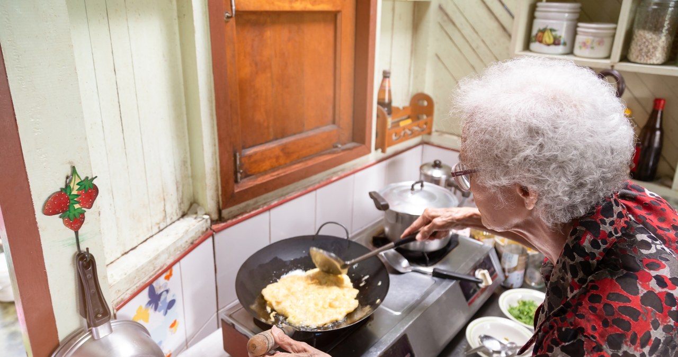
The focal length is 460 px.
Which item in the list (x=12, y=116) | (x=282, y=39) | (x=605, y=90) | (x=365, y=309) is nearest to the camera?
(x=12, y=116)

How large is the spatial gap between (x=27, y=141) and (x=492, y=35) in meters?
1.87

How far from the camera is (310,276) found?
136 cm

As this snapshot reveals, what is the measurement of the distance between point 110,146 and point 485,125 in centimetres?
81

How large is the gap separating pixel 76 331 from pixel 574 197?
0.97 meters

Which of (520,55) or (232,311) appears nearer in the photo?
(232,311)

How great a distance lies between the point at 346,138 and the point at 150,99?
34.7 inches

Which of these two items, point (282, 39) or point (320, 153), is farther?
point (320, 153)

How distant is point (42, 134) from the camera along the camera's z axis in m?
0.75

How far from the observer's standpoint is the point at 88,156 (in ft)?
2.73

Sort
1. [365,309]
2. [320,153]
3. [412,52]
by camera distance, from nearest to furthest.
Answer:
[365,309] < [320,153] < [412,52]

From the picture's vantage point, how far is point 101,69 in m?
0.98

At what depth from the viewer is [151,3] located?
1.09 meters

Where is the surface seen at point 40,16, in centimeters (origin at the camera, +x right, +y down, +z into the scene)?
(-46, -25, 71)

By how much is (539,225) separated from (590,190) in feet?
0.46

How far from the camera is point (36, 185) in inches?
29.8

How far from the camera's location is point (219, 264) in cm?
142

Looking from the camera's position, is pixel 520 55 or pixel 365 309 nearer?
pixel 365 309

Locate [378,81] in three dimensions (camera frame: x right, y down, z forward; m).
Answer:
(0.17, -0.42, 1.96)

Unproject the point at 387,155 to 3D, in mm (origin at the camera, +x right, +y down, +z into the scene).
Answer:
(223, -102, 2086)

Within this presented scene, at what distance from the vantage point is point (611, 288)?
30.8 inches

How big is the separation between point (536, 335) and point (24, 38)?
106cm

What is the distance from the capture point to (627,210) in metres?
0.92
